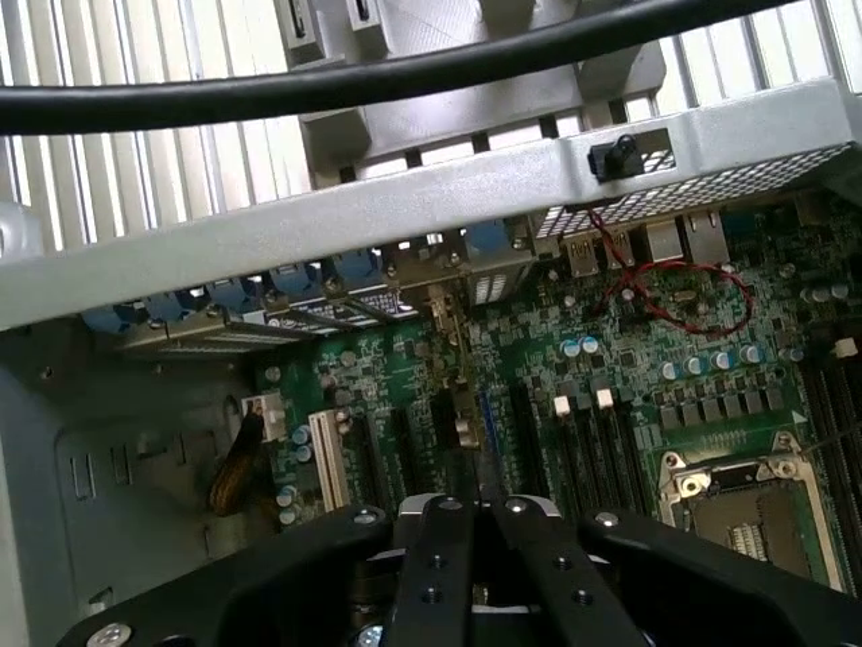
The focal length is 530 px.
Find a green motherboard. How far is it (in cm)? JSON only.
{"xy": [761, 391], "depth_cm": 26.0}
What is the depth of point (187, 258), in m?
0.132
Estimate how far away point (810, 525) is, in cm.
25.6
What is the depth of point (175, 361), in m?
0.227
